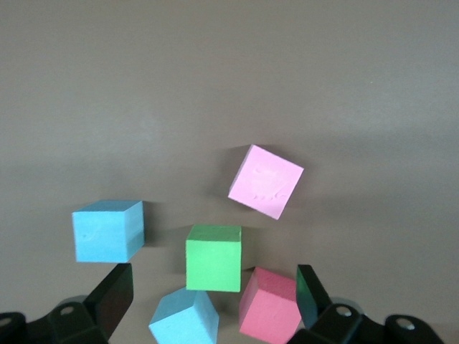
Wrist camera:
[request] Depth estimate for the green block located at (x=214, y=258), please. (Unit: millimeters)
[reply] Looks like 312 mm.
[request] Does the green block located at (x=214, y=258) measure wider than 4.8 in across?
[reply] No
